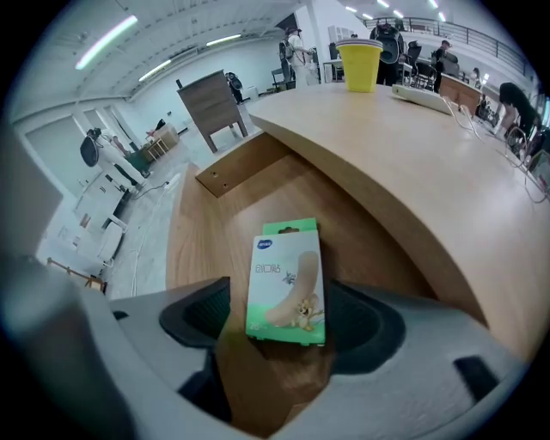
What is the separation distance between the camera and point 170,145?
272.7cm

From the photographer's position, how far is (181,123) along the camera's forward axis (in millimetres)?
3910

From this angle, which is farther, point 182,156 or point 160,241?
point 182,156

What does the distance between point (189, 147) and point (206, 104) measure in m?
1.358

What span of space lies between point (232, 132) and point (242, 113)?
4.670 feet

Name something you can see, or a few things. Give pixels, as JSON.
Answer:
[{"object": "green-and-white plaster box", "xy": [287, 281]}, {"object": "open drawer", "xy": [206, 223]}]

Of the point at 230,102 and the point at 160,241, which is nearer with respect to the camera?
the point at 160,241

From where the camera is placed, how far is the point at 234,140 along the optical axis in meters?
1.396

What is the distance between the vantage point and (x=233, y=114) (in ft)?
3.710

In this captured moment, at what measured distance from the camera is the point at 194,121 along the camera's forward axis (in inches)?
39.35

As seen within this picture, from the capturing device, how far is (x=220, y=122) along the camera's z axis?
3.707 ft

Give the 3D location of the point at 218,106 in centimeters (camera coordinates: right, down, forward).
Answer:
(-58.8, -109.8, 101.3)

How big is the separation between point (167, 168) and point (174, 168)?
38.8cm

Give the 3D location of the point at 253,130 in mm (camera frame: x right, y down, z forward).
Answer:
(-303, -1092, 1466)

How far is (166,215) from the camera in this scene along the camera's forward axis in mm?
890

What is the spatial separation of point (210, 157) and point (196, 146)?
918mm

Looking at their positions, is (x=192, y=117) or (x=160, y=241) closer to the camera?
(x=160, y=241)

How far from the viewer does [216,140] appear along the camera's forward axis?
5.336ft
